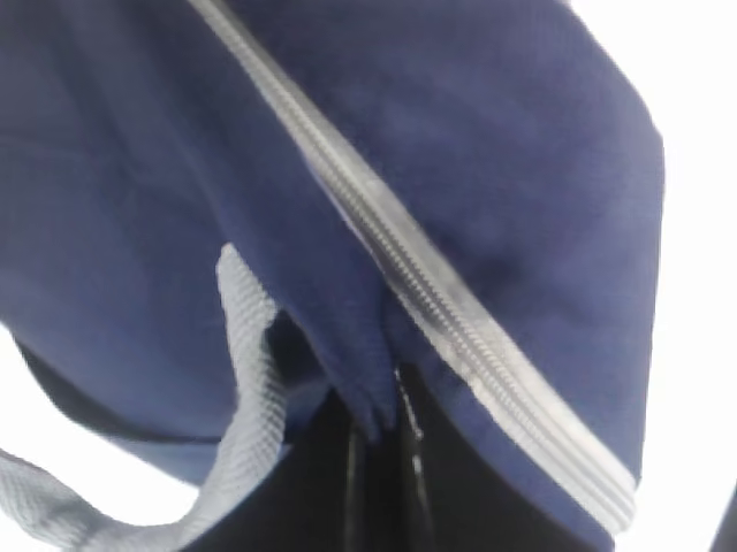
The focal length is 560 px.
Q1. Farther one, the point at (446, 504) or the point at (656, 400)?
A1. I'd go with the point at (656, 400).

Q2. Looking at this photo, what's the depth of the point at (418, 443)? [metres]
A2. Maybe 0.086 metres.

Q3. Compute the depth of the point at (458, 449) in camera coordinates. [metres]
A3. That's 0.085 metres.

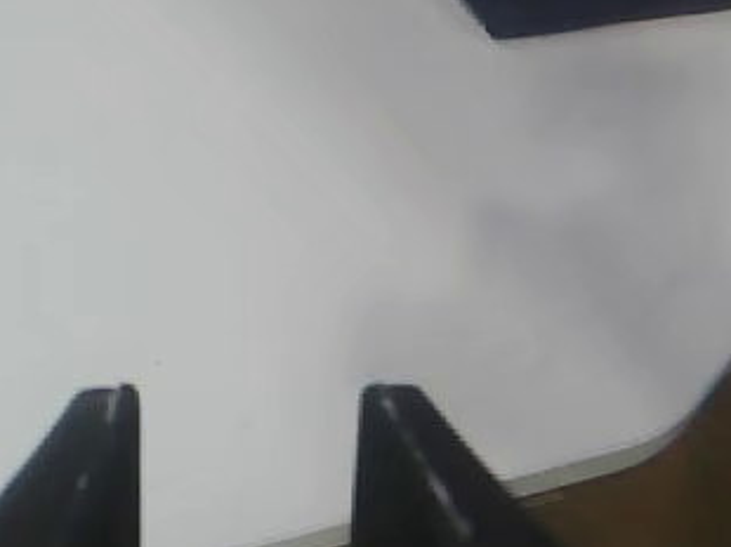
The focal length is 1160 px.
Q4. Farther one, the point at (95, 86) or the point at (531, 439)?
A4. I'd go with the point at (95, 86).

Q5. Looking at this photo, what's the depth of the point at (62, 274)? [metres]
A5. Maybe 0.390 metres.

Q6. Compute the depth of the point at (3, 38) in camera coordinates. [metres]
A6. That's 0.448 metres.

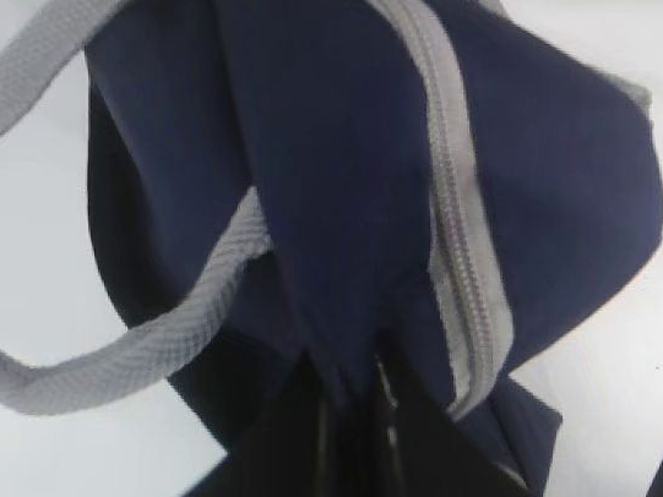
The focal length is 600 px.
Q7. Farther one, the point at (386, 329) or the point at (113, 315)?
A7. I'd go with the point at (113, 315).

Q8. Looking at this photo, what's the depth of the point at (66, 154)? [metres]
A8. Maybe 0.397 metres.

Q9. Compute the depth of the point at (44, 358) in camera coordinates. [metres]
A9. That's 0.395 metres.

